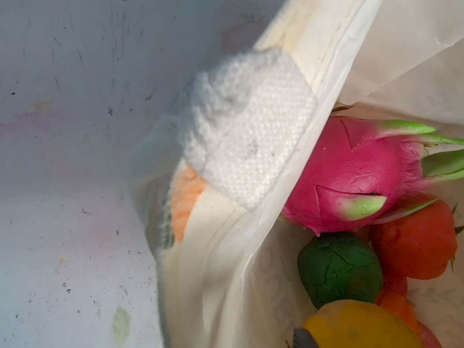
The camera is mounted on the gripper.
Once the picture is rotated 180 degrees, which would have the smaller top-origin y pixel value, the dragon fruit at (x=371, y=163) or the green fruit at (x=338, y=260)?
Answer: the green fruit
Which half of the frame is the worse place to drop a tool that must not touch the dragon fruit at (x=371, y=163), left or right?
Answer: right
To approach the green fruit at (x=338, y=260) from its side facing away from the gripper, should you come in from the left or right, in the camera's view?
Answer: right
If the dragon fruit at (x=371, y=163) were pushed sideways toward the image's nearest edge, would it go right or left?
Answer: right
